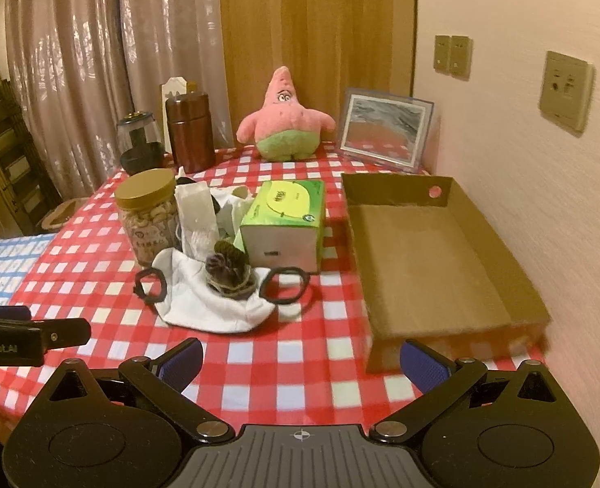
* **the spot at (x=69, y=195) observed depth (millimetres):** 1866
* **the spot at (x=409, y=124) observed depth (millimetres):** 623
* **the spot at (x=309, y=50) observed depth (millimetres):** 690
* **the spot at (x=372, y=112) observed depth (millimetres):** 665
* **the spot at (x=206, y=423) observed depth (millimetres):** 60
